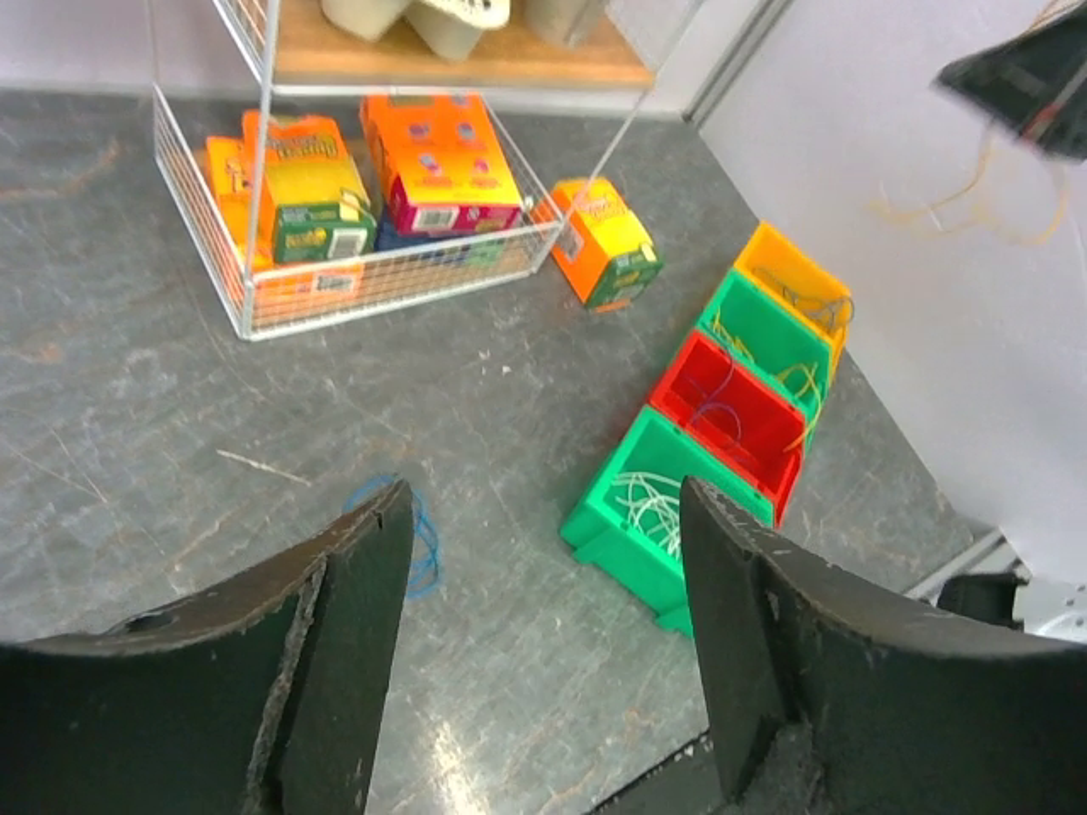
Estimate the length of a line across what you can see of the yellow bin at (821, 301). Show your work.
Physical span ~ 17.2 cm
Edge pixels: (753, 234), (846, 339)
Span in pixels = sqrt((846 - 753)**2 + (339 - 234)**2) = 140 px
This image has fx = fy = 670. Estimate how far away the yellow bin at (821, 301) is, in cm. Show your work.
Depth = focal length * physical span / span in pixels = 670 * 17.2 / 140 = 82.3 cm
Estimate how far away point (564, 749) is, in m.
0.48
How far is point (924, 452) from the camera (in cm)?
86.2
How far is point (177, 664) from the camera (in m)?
0.06
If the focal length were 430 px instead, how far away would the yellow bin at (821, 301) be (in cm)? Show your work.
Depth = focal length * physical span / span in pixels = 430 * 17.2 / 140 = 52.8 cm
